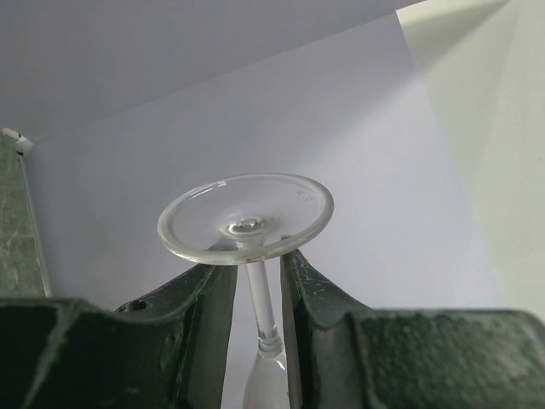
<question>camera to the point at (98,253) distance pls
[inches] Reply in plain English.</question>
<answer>Close to 28.0 in.</answer>
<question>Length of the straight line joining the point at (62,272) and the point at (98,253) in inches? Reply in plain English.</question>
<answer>Roughly 3.5 in.</answer>
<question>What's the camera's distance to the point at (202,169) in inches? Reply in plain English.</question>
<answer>The camera is 28.2 in from the point at (202,169).</answer>
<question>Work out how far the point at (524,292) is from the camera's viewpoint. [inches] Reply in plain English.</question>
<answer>Estimated at 27.5 in.</answer>
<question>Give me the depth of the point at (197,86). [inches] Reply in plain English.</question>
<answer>29.4 in or so.</answer>
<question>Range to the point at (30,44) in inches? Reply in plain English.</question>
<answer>Roughly 21.0 in.</answer>
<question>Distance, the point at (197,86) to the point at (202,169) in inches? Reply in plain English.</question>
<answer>About 7.7 in apart.</answer>
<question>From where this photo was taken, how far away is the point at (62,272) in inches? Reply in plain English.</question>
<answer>It's about 28.0 in away.</answer>
